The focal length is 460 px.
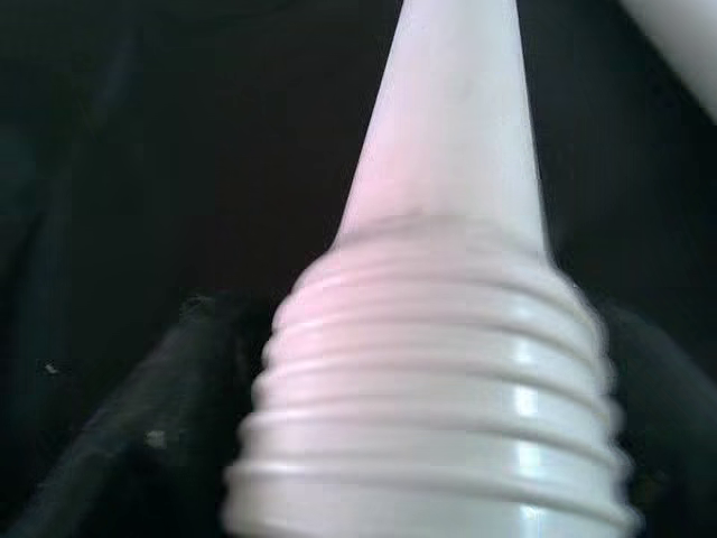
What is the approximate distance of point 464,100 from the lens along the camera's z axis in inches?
3.14

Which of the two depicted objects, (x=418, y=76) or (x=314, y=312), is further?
(x=418, y=76)

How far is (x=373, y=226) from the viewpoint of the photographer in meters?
0.067

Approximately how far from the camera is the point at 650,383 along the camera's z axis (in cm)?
6.2

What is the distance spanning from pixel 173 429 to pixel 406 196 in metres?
0.045

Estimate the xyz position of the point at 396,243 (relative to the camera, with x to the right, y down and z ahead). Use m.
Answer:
(0.005, -0.003, 0.061)

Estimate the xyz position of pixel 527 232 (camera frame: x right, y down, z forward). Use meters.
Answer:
(0.026, -0.005, 0.069)

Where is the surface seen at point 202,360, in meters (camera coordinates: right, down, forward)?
(-0.022, 0.014, 0.064)

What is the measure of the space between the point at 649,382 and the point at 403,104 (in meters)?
0.059

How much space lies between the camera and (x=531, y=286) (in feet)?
0.192

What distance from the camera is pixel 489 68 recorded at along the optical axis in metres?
0.086

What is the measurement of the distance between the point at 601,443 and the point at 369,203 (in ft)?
0.149

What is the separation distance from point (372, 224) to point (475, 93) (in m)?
0.035

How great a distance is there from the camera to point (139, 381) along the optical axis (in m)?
0.060

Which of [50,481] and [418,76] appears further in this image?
[418,76]

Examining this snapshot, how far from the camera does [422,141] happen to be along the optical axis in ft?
0.243

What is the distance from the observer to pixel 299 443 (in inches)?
2.15

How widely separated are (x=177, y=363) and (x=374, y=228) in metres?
0.034

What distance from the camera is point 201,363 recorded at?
0.064m
